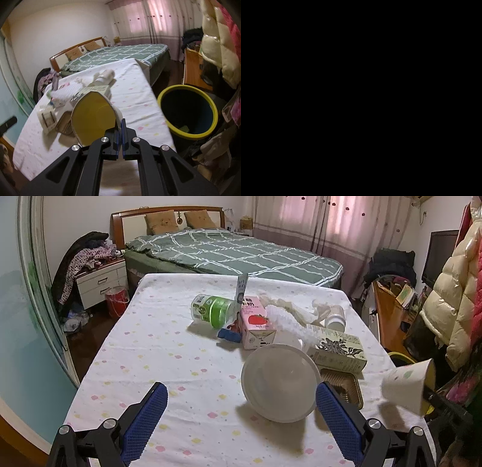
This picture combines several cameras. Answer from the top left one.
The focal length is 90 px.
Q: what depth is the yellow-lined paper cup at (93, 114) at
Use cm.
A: 14.4
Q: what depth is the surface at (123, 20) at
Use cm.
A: 249.0
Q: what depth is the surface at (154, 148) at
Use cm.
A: 7.1
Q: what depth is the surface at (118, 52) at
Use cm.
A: 174.5
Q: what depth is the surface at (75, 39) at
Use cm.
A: 211.3
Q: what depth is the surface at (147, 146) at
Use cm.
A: 6.6
